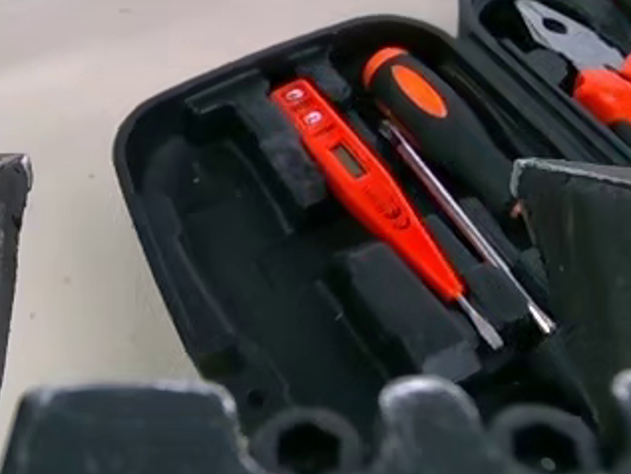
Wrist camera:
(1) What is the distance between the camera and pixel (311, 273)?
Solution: around 10.0 in
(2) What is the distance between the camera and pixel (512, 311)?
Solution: around 9.3 in
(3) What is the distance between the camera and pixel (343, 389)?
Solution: around 9.1 in
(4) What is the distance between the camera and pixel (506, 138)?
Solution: around 10.9 in
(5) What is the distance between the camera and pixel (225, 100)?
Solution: around 11.0 in
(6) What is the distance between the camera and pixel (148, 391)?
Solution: around 2.1 in
